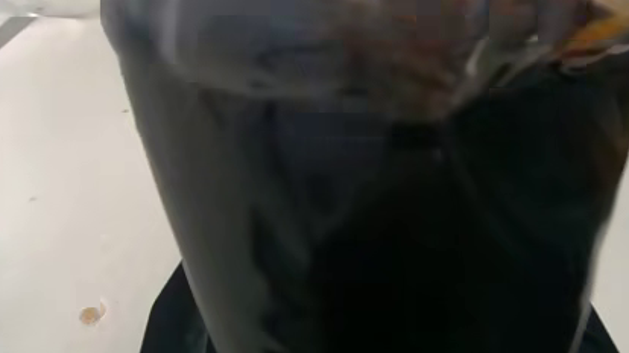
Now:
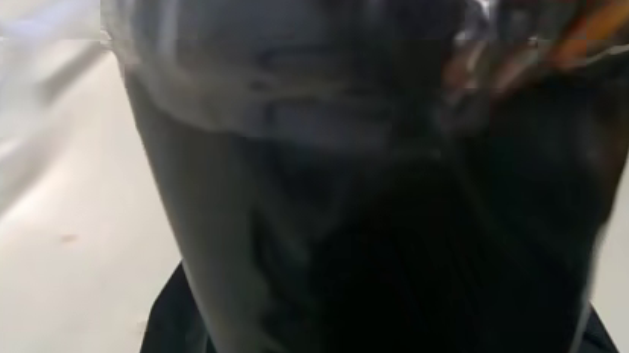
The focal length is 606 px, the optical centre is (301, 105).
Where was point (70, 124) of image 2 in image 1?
out of view
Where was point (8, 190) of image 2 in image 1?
out of view
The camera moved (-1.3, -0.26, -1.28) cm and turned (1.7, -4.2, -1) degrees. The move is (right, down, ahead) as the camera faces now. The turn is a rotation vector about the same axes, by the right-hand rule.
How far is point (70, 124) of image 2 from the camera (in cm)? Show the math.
Match in image 1: out of view, so can't triangulate
Depth by eye ≈ 26.2 cm
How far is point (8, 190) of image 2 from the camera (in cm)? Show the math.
Match in image 1: out of view, so can't triangulate
Depth by eye ≈ 22.9 cm
